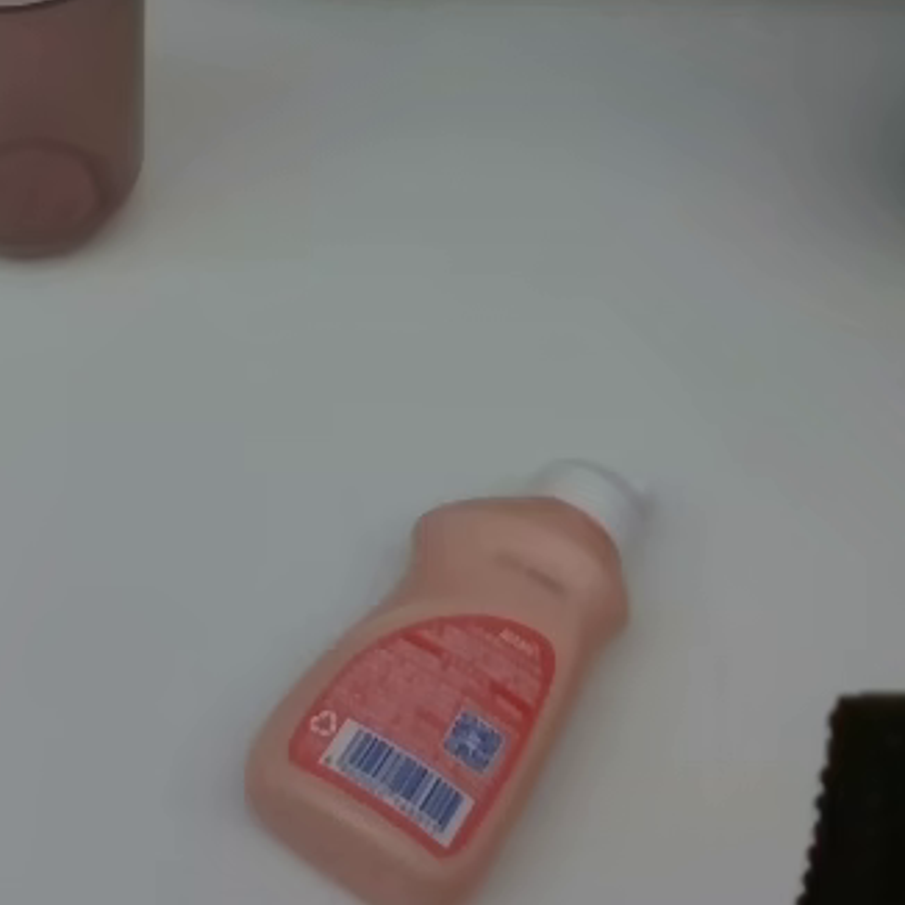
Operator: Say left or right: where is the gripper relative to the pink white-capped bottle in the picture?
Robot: left
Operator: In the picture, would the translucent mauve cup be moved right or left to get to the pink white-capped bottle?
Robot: right
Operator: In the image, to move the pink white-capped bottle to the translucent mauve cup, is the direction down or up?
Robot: up
